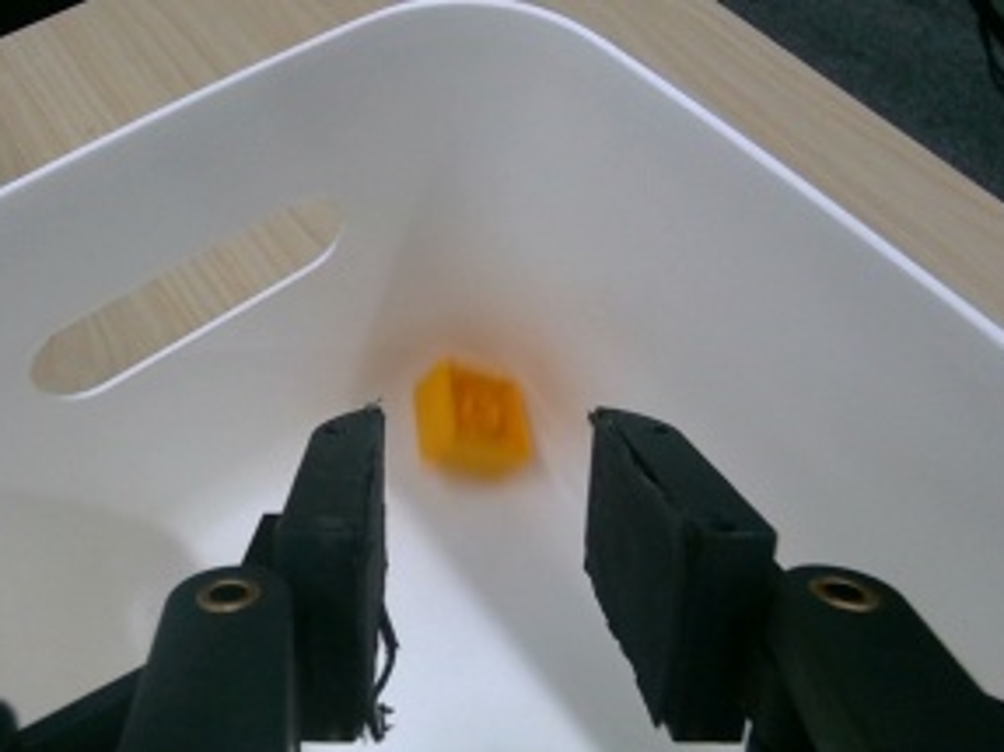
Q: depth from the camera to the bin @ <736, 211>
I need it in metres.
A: 0.145 metres.
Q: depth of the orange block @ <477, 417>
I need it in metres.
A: 0.251 metres.
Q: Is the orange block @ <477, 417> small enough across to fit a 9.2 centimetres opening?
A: Yep.
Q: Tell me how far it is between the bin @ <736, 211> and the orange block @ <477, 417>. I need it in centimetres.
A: 12.0 centimetres.
